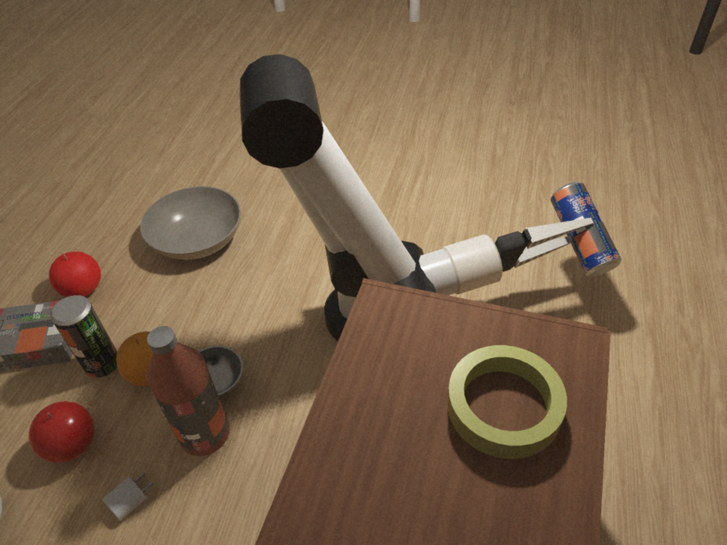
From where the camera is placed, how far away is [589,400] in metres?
0.571

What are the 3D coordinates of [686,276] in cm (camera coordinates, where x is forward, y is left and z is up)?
(102.4, -52.8, -0.7)

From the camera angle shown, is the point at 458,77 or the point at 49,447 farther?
the point at 458,77

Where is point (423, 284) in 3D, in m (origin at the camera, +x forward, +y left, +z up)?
(0.839, -0.081, -0.017)

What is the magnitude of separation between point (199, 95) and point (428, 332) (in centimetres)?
105.2

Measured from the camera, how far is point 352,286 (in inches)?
33.73

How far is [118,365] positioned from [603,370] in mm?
643

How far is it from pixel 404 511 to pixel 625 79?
1.259 m

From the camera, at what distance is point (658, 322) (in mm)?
962

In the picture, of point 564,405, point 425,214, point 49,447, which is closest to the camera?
point 564,405

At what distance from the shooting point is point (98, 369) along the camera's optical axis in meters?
0.912

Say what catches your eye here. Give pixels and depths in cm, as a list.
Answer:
- bottle [186,393]: 73.5 cm
- can [85,335]: 86.0 cm

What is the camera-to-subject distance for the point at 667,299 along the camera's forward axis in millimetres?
993

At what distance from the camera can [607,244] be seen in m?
0.883

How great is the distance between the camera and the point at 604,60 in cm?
149.8

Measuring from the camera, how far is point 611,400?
0.874 meters

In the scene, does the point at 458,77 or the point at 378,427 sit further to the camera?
the point at 458,77

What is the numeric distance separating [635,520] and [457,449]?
36.2 centimetres
